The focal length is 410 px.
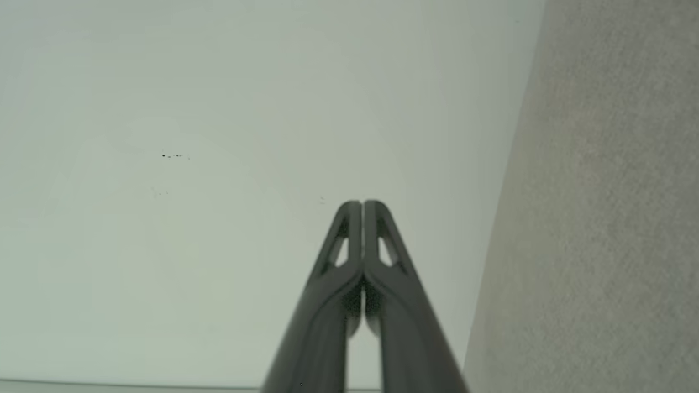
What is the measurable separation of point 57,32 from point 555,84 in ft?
2.143

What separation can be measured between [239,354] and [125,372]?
31.6cm

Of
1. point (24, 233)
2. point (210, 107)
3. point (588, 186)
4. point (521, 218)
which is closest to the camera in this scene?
point (588, 186)

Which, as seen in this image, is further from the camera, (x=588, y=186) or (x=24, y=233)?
(x=24, y=233)

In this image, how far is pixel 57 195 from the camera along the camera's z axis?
744mm

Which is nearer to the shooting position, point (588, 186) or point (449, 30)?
point (588, 186)

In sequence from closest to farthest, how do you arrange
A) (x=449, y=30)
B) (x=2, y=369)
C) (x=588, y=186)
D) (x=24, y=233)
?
(x=588, y=186)
(x=449, y=30)
(x=24, y=233)
(x=2, y=369)

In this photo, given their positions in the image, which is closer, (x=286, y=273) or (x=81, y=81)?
(x=81, y=81)

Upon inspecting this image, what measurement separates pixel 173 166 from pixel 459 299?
62.1 centimetres

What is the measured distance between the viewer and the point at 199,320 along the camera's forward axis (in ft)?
3.073

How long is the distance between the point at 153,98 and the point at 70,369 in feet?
2.806

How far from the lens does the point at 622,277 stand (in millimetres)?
212

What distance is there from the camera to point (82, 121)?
657mm

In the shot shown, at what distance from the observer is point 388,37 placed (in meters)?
0.559

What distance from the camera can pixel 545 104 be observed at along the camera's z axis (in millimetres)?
304

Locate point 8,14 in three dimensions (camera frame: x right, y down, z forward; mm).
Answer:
(-481, -257, 565)

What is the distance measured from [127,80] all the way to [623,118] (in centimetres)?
64.1

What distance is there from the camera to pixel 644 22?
0.193 metres

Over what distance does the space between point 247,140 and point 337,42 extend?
0.216 metres

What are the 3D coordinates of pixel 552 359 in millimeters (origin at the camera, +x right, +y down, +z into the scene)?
(147, 118, 292)

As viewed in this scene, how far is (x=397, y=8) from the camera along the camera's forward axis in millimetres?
536

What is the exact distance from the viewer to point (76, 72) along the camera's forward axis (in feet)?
2.005

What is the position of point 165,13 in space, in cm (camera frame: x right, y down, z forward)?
(-25.2, -25.0, 55.6)
